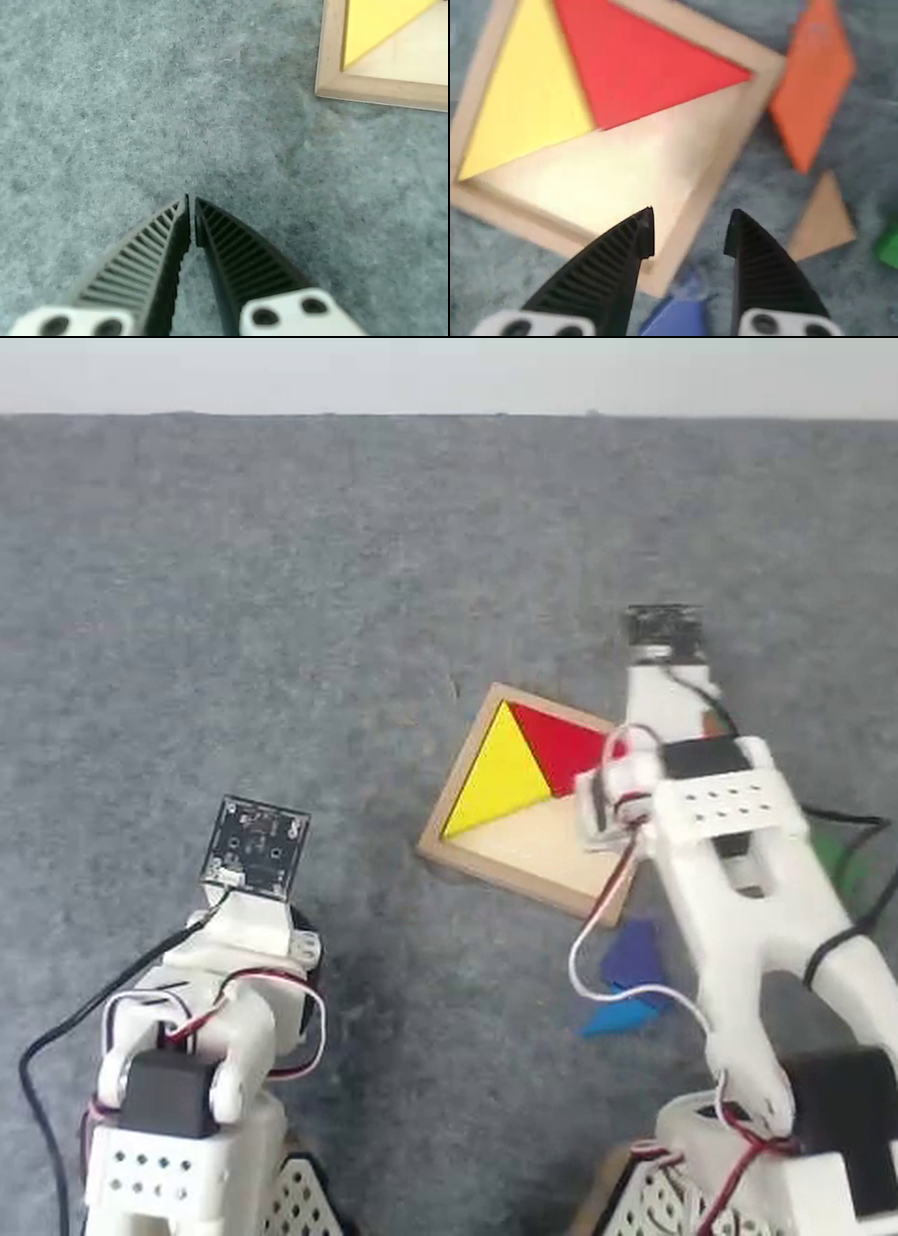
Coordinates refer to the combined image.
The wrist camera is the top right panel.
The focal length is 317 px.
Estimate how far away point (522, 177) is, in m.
0.158
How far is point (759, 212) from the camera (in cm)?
15.2
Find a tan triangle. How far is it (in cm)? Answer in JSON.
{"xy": [821, 220], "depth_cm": 14.7}
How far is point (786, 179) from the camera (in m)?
0.148
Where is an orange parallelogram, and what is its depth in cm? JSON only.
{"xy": [814, 78], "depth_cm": 13.4}
